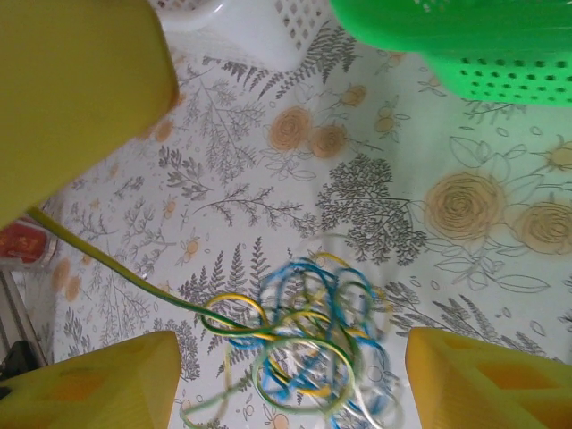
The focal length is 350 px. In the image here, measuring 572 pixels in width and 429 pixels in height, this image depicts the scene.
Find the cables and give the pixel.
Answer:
[304,343]

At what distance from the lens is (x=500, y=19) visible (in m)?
0.111

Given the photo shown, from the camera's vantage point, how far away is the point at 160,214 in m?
0.341

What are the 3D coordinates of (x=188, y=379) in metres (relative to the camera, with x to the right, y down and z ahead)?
(-0.074, 0.122, 0.256)

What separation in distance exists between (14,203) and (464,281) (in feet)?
0.624

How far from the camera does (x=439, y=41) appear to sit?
0.407 feet

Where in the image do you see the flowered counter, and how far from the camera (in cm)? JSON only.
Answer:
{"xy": [269, 197], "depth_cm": 27.1}

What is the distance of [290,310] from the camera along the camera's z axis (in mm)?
228

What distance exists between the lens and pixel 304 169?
0.261 meters

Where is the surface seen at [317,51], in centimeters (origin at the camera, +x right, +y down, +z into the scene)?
(2.5, -13.8, 29.5)

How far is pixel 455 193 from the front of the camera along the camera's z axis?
0.197 metres

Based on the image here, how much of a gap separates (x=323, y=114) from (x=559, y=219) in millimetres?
166

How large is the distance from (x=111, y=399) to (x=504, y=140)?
21.3 centimetres

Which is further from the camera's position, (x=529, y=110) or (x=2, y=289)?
(x=2, y=289)

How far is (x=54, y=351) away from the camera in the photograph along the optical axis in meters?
0.363

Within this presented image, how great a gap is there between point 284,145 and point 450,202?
0.136m

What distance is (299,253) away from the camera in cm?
24.0

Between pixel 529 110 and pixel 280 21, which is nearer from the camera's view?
pixel 529 110

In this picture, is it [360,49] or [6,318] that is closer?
[360,49]
